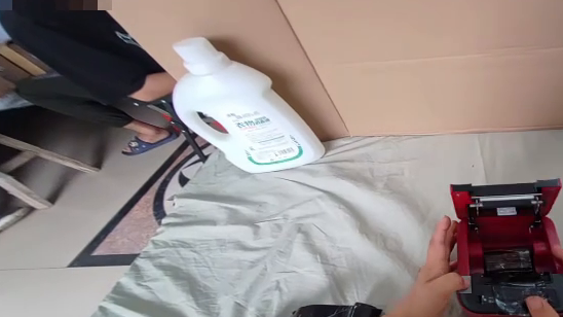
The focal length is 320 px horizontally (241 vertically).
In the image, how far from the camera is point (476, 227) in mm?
343

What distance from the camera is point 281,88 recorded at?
2.217ft

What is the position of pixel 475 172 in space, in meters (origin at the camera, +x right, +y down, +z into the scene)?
(0.318, 0.021, 0.496)

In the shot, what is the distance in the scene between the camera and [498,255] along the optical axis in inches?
12.28

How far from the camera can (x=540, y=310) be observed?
0.202 metres

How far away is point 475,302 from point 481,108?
1.613ft

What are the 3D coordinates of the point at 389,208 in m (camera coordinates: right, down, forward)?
(0.163, 0.105, 0.516)

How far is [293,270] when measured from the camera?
0.509 metres

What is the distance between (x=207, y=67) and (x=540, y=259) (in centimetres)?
57.8

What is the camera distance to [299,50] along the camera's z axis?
2.040 ft

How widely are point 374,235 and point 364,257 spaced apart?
49mm

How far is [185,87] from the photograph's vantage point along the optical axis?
641 mm

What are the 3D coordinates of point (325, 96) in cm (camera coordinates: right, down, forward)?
(8.4, -16.0, 68.6)

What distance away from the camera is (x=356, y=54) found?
1.956ft

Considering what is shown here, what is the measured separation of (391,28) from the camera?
1.761 ft
